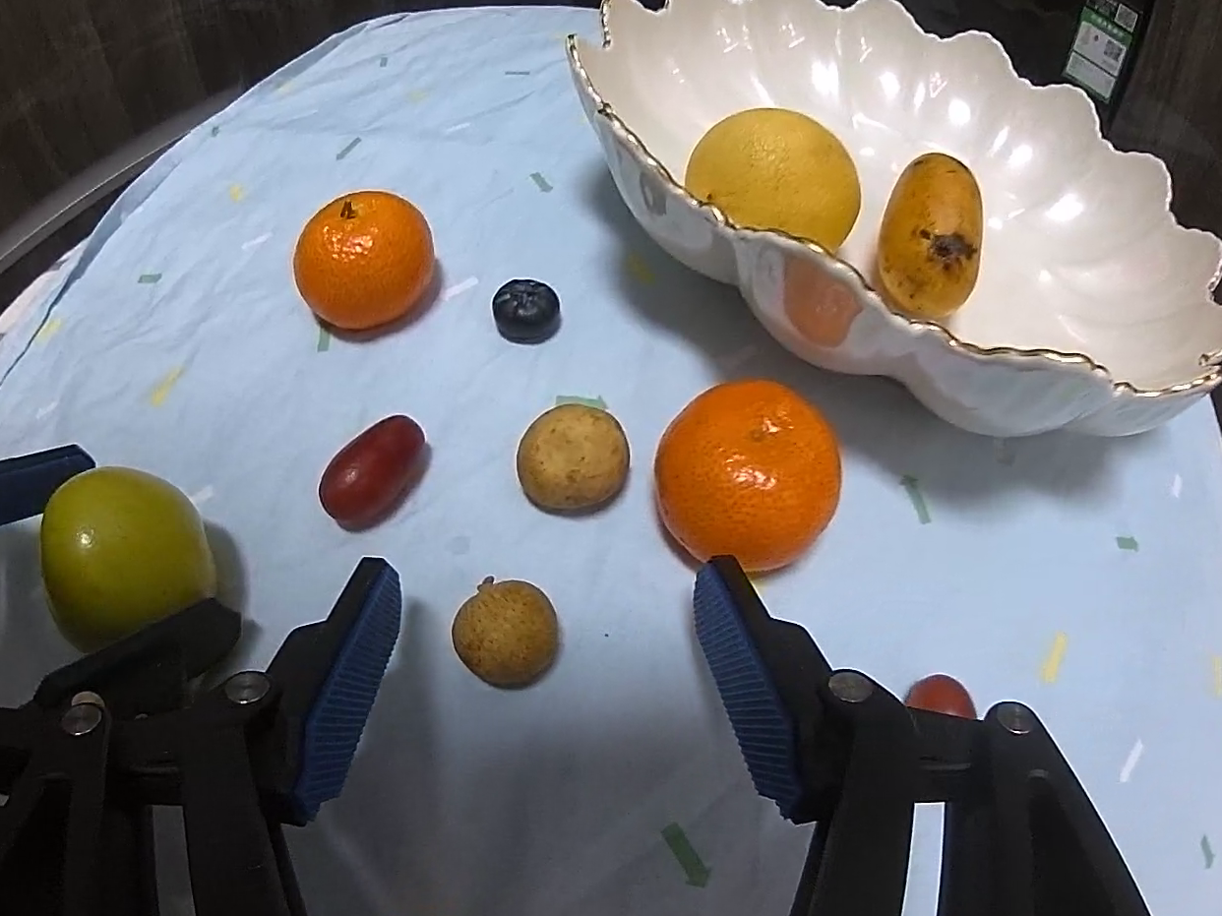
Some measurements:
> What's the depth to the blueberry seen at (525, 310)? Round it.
Maybe 18 centimetres.
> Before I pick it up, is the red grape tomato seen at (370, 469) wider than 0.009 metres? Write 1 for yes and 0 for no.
1
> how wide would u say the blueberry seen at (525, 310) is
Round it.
2 centimetres, roughly.
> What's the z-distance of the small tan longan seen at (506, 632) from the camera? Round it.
Around 12 centimetres.
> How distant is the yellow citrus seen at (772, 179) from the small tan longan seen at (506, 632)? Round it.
~14 centimetres
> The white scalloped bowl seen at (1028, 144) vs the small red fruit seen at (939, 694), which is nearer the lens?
The small red fruit sits closer.
